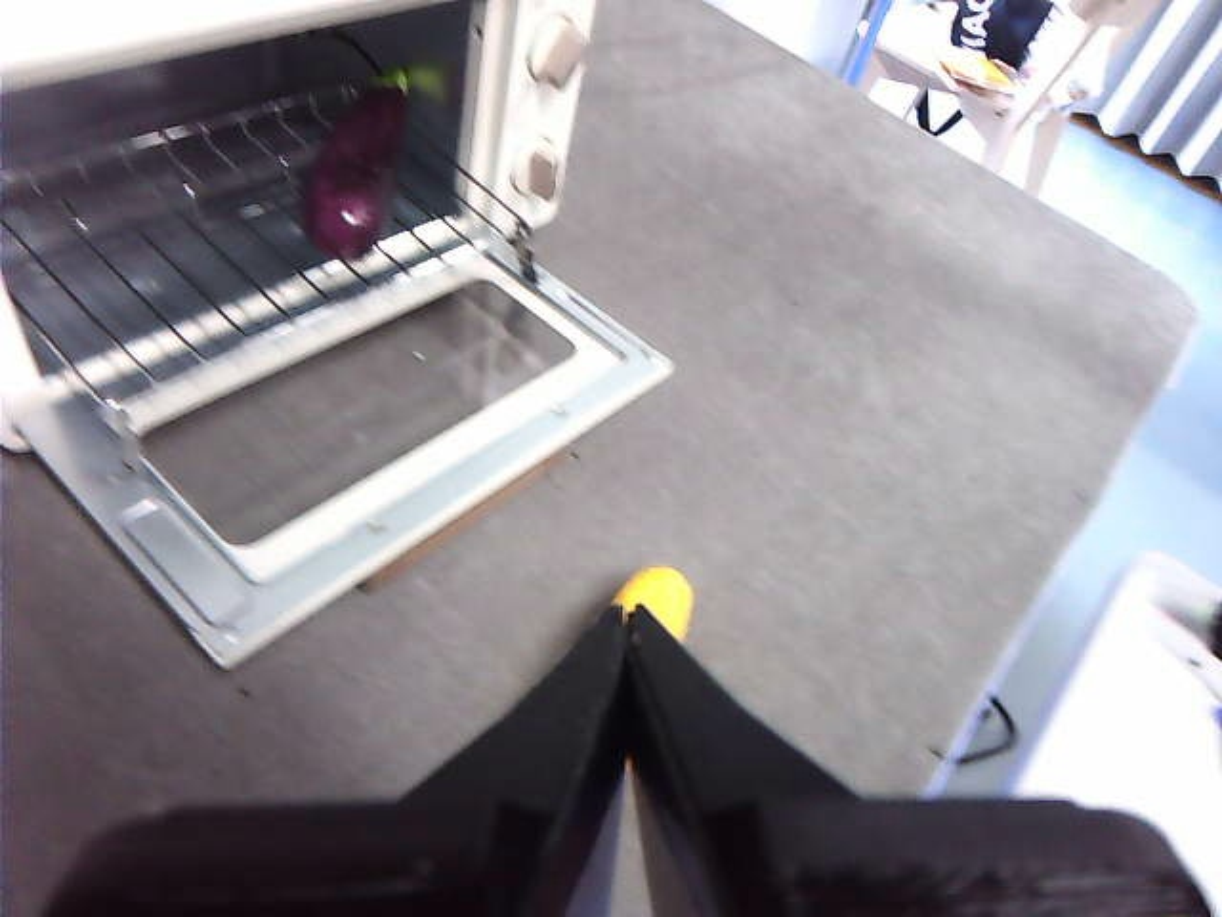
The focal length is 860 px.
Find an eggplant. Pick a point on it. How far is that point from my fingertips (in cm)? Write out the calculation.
Where the fingertips would meet: at (632, 668), depth ≈ 12.3 cm
Eggplant: at (354, 170), depth ≈ 45.7 cm
Forward = object depth - fingertip depth = 45.7 - 12.3 = 33.4 cm
Right of the fingertips ≈ -14.3 cm
Down from the fingertips ≈ -18.1 cm
Distance = √(forward² + right² + down²) = √(33.4² + (-14.3)² + (-18.1)²) = 40.6 cm
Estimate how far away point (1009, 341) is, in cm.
69.4
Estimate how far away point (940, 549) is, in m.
0.53
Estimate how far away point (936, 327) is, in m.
0.68
